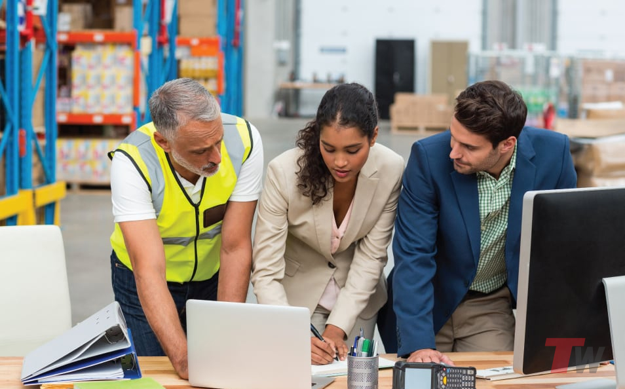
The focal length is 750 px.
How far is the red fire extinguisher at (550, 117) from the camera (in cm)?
1007.0
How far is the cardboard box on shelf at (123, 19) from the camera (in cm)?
816.4
